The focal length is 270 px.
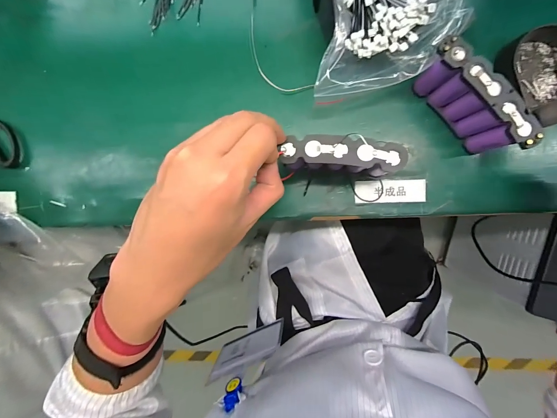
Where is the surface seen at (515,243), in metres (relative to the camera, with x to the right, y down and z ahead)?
(0.618, 0.090, 0.687)

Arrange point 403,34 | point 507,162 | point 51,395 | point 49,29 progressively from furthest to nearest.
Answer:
point 49,29
point 507,162
point 51,395
point 403,34

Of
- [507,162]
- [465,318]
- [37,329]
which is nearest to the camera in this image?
[507,162]

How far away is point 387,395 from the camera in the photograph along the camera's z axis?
0.26 metres

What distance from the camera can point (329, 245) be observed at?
44.1 cm

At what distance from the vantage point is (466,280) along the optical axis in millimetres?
914

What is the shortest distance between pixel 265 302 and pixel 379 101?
0.37 meters

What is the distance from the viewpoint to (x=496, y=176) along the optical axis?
311 millimetres

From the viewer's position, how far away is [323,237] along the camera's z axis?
0.45 metres

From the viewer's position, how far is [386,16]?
244 mm

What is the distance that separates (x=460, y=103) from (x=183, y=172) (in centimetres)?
28.6

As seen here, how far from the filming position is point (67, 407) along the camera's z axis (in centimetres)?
25.8

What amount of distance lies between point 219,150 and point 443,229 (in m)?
1.14

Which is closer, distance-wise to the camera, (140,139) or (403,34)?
(403,34)

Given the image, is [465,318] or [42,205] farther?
[465,318]

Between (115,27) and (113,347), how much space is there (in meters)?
0.35

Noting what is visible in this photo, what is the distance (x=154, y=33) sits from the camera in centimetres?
32.7

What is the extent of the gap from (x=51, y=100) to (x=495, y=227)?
0.98 m

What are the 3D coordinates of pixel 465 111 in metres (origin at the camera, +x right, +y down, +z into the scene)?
(0.198, -0.102, 0.278)

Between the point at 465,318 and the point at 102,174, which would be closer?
the point at 102,174

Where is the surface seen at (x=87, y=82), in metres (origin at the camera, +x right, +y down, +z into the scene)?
(-0.228, -0.152, 0.338)

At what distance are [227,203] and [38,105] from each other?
1.142 ft

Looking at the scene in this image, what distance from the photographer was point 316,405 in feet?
0.84
